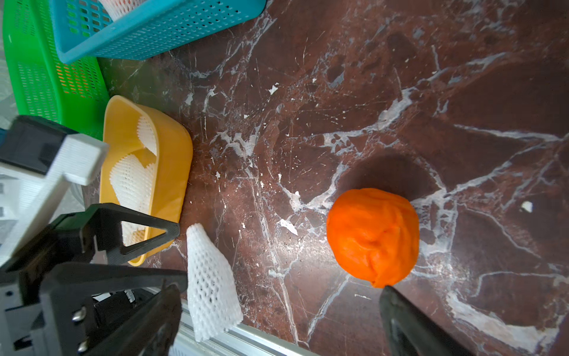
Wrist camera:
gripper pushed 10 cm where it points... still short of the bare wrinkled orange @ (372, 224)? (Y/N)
N
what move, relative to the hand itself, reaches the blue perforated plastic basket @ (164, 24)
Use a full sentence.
To bring the fingertips to the blue perforated plastic basket @ (164, 24), the gripper must move 13.0 cm left, 13.3 cm up and 21.0 cm forward.
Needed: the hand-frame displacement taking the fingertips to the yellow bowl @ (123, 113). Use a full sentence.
The gripper-frame move from the fingertips to the yellow bowl @ (123, 113) is 25.4 cm left, 3.2 cm up and 27.1 cm forward.
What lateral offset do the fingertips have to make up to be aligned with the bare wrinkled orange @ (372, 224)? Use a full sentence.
Lining my fingers up with the bare wrinkled orange @ (372, 224) takes a sideways move of 6.8 cm right.
